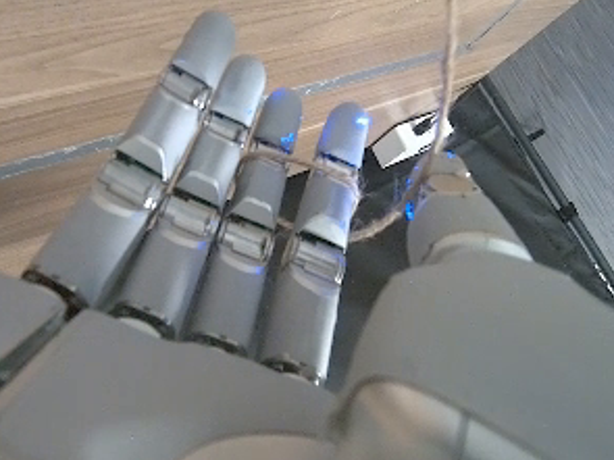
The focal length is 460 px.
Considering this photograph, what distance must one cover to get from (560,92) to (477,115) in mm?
1230

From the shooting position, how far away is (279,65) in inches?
15.72

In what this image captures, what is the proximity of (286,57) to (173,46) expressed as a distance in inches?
4.84

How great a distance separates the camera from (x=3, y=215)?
0.358 m

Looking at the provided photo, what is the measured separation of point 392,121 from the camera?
82.4 cm

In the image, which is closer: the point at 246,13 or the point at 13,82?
the point at 13,82

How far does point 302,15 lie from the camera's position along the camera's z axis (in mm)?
349

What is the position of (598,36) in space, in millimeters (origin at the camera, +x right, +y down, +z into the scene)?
(1054, -658, 1886)

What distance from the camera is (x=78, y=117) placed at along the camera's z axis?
298 millimetres

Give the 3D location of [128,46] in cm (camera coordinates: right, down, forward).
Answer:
(-10.8, -10.1, 26.6)

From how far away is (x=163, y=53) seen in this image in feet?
0.955

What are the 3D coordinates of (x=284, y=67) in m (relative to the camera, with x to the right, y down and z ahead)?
(-0.022, -0.131, 0.407)

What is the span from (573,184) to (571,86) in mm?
368

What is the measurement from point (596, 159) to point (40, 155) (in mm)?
2155

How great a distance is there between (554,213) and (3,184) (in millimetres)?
1002

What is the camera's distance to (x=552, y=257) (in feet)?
3.247

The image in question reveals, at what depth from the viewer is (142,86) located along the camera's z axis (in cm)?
31.1

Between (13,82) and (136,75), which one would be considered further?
(136,75)

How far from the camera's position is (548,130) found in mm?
2110

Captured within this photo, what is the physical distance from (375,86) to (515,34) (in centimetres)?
27.1
